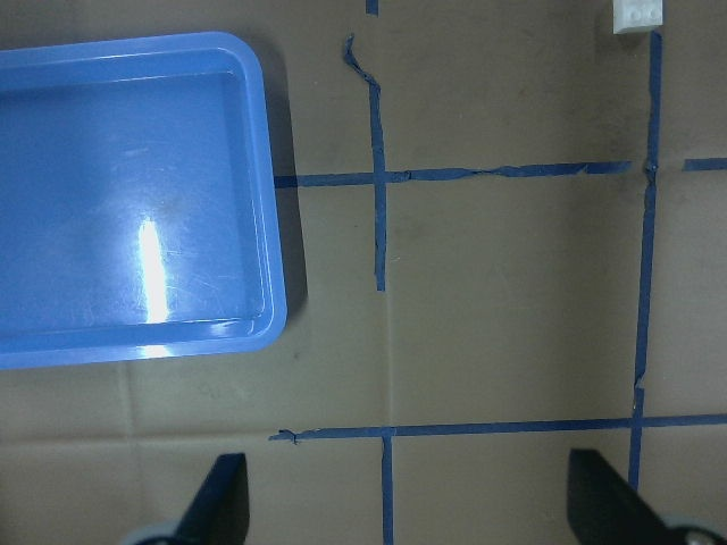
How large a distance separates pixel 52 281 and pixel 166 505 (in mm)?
244

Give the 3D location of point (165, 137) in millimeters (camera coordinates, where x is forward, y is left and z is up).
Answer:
(457, 174, 117)

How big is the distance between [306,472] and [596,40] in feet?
1.537

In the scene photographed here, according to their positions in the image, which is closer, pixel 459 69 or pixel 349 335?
pixel 459 69

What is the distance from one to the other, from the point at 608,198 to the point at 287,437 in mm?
367

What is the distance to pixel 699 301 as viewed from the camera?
0.479 m

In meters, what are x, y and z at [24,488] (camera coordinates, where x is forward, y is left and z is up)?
(0.521, 0.339, -0.215)

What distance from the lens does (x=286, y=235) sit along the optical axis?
1.546ft

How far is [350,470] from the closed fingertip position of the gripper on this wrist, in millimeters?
378

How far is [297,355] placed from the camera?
492mm

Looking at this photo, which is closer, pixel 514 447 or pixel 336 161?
pixel 336 161

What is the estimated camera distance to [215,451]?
1.676 ft

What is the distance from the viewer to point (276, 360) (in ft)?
1.618

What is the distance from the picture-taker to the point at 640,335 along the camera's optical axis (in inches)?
19.11

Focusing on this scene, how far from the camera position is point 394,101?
450mm

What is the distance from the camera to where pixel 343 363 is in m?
0.493

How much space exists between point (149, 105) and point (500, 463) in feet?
1.504

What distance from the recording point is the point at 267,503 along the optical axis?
0.520m

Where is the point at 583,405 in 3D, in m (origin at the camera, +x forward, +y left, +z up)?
(0.498, -0.205, -0.126)

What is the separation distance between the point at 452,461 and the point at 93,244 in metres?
0.390

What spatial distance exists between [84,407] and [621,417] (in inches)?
20.14

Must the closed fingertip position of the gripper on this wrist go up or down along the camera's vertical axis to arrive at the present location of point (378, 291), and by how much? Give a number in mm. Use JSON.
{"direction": "up", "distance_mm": 41}

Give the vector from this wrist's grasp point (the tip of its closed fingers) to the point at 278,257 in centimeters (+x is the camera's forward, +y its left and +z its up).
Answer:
(28.2, 8.5, 7.1)

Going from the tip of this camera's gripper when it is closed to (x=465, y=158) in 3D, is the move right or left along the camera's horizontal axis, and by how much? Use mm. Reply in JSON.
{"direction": "right", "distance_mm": 74}
